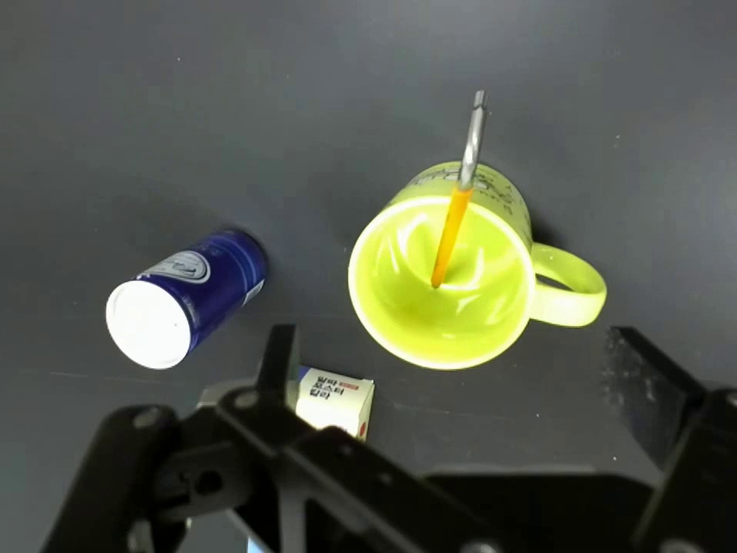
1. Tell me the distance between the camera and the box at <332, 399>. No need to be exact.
38 centimetres.
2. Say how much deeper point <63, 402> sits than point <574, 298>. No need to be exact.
23 centimetres.
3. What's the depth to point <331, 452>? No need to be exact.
9 centimetres.
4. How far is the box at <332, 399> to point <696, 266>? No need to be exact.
23 centimetres.
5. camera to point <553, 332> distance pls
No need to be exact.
36 centimetres.
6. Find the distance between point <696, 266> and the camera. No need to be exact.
32 centimetres.
